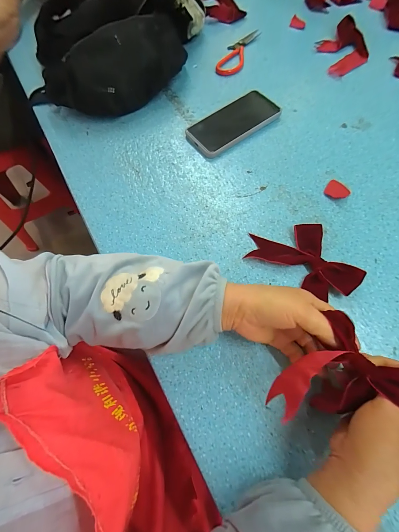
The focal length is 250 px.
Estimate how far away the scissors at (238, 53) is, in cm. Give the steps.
Edges: (256, 30), (224, 76)
Actual span parallel to the image plane ~ 12.0 cm
Span in pixels = sqrt((256 - 224)**2 + (76 - 30)**2) = 56 px
Depth = focal length * actual span / span in pixels = 250 * 12.0 / 56 = 53.6 cm
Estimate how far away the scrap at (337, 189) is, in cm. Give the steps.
Edges: (327, 183), (348, 196)
Actual span parallel to the image plane ~ 3.8 cm
Span in pixels = sqrt((348 - 327)**2 + (196 - 183)**2) = 25 px
Depth = focal length * actual span / span in pixels = 250 * 3.8 / 25 = 38.0 cm
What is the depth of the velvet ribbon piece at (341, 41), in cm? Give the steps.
Edges: (339, 22), (363, 64)
Actual span parallel to the image plane ~ 10.1 cm
Span in pixels = sqrt((363 - 339)**2 + (64 - 22)**2) = 48 px
Depth = focal length * actual span / span in pixels = 250 * 10.1 / 48 = 52.6 cm
